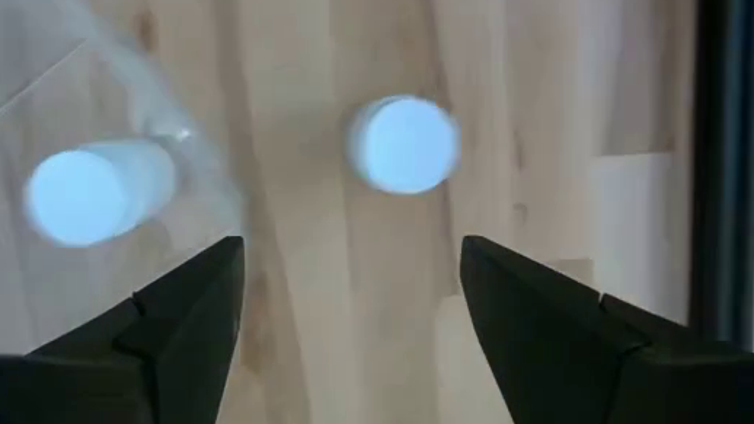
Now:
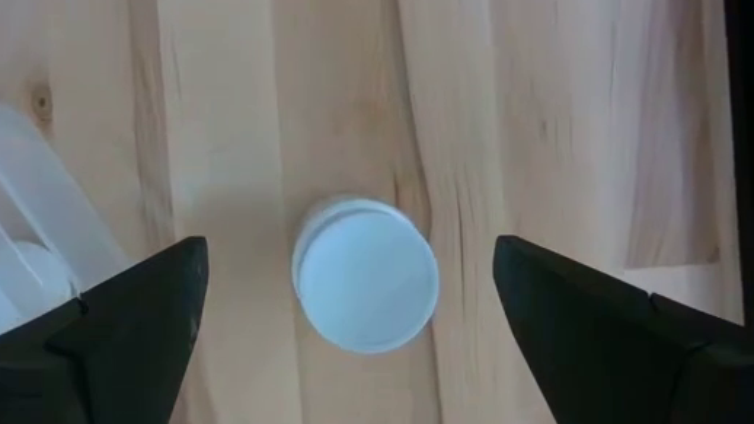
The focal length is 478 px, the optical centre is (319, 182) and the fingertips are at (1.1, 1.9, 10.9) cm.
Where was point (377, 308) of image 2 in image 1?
[414, 160]
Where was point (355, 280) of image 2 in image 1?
[398, 144]
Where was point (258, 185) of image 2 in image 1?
[315, 95]
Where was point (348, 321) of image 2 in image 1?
[393, 170]
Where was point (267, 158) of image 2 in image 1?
[322, 75]
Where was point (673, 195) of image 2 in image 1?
[640, 98]
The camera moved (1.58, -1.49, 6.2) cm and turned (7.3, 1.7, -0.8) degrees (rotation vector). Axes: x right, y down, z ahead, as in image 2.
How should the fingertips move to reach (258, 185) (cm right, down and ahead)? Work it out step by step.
Same point in image 1: (315, 95)
Lens distortion: small
Corrected for the turn = (315, 95) rotated by (-7.3, -1.7, 0.8) degrees = (302, 157)
Shift in x = 302 − 258 = 44 px
Pixels from centre = 302 − 319 = -17 px
Depth = (focal length × move right − pixels from centre × move ahead) / shift = (478 × 1.58 − (-17) × 6.2) / 44 = (755.24 − (-105.4)) / 44 = 860.64 / 44 = 19.6 cm
Right of the camera = (x − centre x) × depth / focal length = (258 − 319) × 19.6 / 478 = -2.5 cm
Down from the camera = (y − centre y) × depth / focal length = (185 − 182) × 19.6 / 478 = 0.1 cm
From the fingertips = (right, down, depth) − fingertips = (-2.5, 0.1, 19.6) − (1.1, 1.9, 10.9) = (-3.6, -1.8, 8.7) cm
Between the fingers? no
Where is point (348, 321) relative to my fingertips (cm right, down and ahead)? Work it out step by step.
Same point in image 1: (393, 170)
Lens distortion: small
Corrected for the turn = (393, 170) rotated by (-7.3, -1.7, 0.8) degrees = (379, 232)
Shift in y = 232 − 321 = -89 px
Pixels from centre = 232 − 182 = 50 px
Depth = (focal length × move down − pixels from centre × move ahead) / shift = (478 × (-1.49) − 50 × 6.2) / (-89) = (-712.22 − 310) / (-89) = -1022.22 / (-89) = 11.5 cm
Right of the camera = (x − centre x) × depth / focal length = (348 − 319) × 11.5 / 478 = 0.7 cm
Down from the camera = (y − centre y) × depth / focal length = (321 − 182) × 11.5 / 478 = 3.3 cm
From the fingertips = (right, down, depth) − fingertips = (0.7, 3.3, 11.5) − (1.1, 1.9, 10.9) = (-0.4, 1.4, 0.6) cm
Between the fingers? maybe
